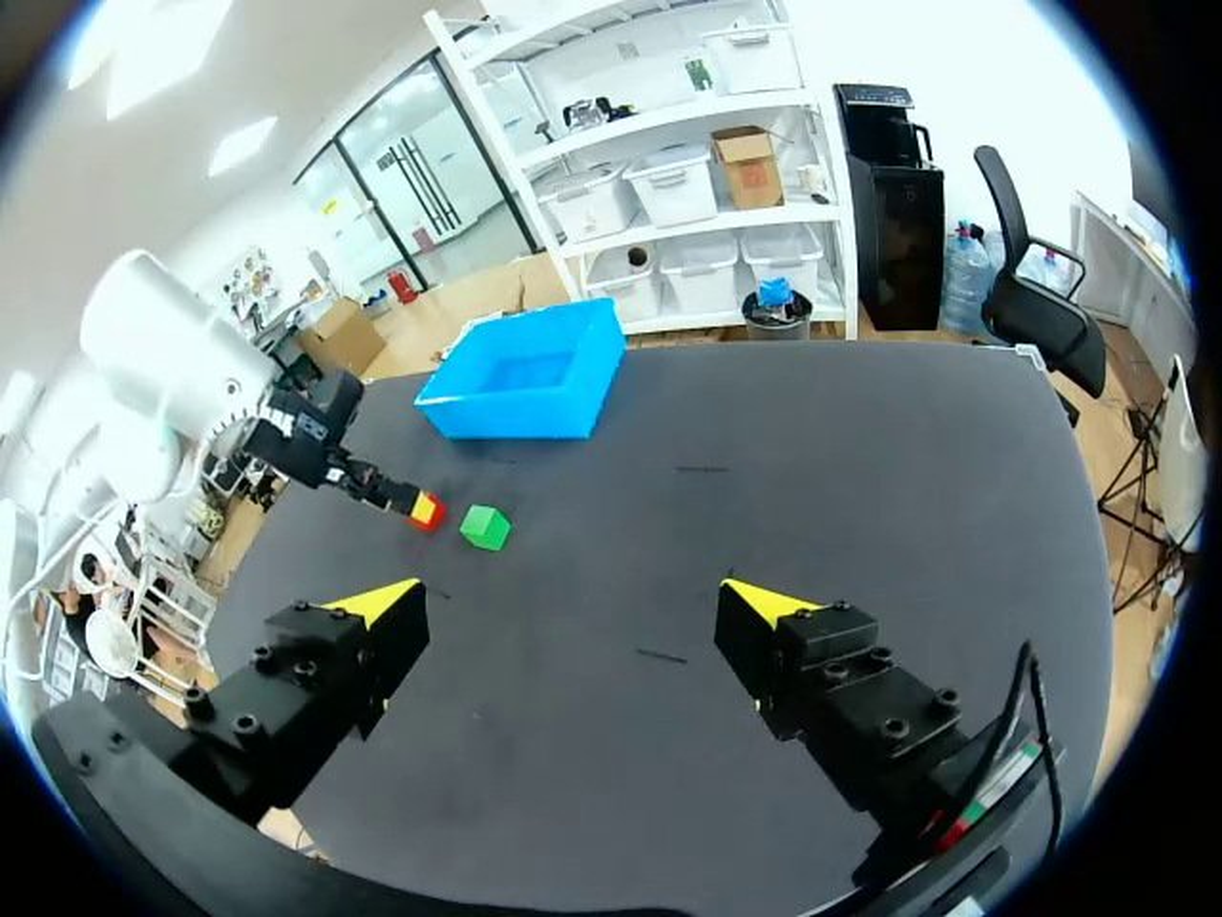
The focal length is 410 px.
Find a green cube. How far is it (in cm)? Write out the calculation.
Pixel: (487, 530)
Opposite edges: (463, 516), (506, 538)
Size in pixels = sqrt((506 - 463)^2 + (538 - 516)^2) = 48 px
Real size ≈ 4.4 cm
Distance = focal length * real size / size in pixels = 410 * 4.4 / 48 = 37.6 cm
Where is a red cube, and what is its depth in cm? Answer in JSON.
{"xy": [430, 509], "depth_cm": 39.1}
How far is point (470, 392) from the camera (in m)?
0.55
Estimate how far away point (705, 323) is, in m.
1.50
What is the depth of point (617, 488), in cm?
36.1
